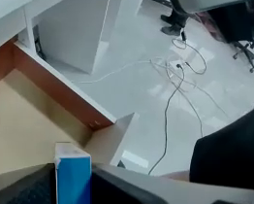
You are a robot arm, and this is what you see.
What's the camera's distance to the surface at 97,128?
Approximately 34.5 cm.
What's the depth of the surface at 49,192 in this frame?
I'd say 8.5 cm.
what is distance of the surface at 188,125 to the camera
Roughly 117.7 cm.
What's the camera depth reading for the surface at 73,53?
About 90.4 cm.
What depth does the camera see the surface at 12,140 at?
Maybe 24.5 cm.
